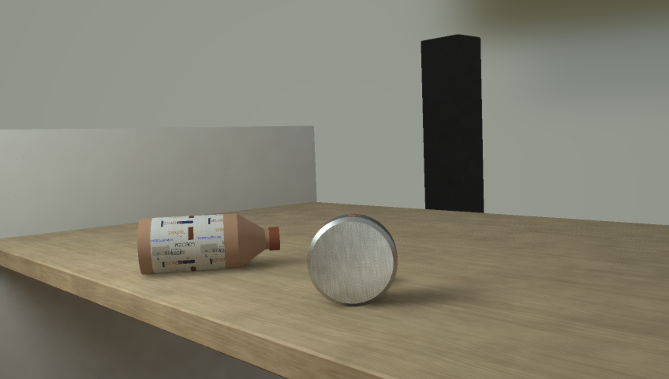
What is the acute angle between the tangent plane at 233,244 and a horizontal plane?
88 deg
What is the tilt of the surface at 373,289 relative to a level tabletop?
90 deg
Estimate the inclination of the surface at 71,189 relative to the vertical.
0 deg
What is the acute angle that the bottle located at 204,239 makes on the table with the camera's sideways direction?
9 deg
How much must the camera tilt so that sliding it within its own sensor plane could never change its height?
86 deg
